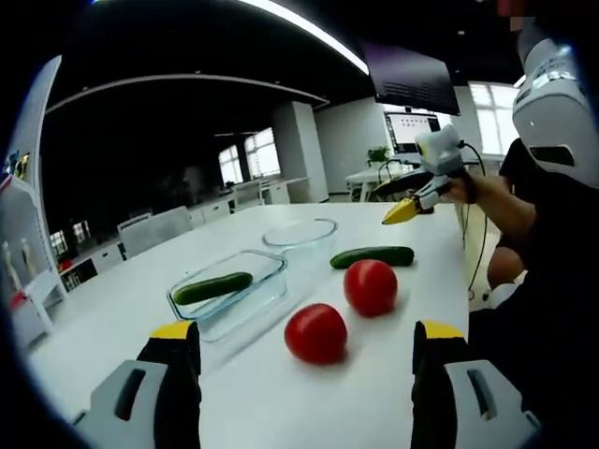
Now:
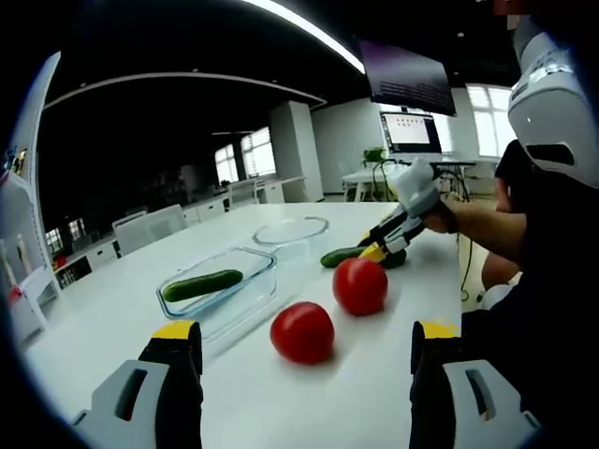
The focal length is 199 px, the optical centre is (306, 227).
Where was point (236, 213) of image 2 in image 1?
[243, 215]
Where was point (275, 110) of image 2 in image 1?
[278, 111]
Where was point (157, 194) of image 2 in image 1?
[162, 196]
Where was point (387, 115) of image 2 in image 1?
[391, 115]
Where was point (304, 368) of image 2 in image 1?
[317, 369]
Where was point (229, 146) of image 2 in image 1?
[233, 147]
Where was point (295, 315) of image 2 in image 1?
[309, 317]
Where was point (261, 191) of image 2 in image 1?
[266, 191]
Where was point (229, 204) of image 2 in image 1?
[235, 205]
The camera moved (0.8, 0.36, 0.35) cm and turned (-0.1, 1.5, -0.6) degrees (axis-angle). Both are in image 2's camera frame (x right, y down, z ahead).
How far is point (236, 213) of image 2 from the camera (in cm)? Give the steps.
In image 1: (243, 215)
Lens distortion: small
Without the rotation = (243, 215) rotated by (0.1, -1.5, 0.6) degrees = (237, 214)
Parallax in x = 237 - 236 = 1 px, too small to triangulate
Estimated depth ≈ 113.7 cm
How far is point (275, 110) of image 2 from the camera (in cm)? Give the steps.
In image 1: (278, 111)
Lens distortion: too large to triangulate
Estimated depth ≈ 409.9 cm
